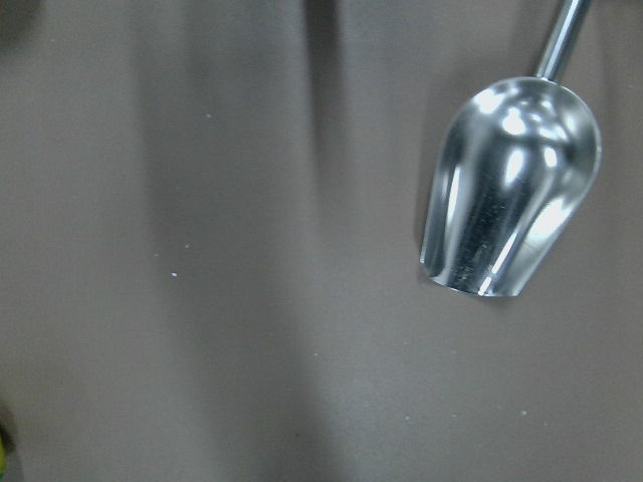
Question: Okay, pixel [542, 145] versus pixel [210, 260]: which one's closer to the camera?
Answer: pixel [542, 145]

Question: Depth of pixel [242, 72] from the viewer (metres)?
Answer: roughly 0.332 m

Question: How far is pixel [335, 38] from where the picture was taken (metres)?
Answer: roughly 0.329 m

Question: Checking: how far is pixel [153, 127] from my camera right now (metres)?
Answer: roughly 0.336 m

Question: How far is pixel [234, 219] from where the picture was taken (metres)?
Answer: roughly 0.340 m

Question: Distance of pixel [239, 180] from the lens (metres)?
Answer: roughly 0.338 m

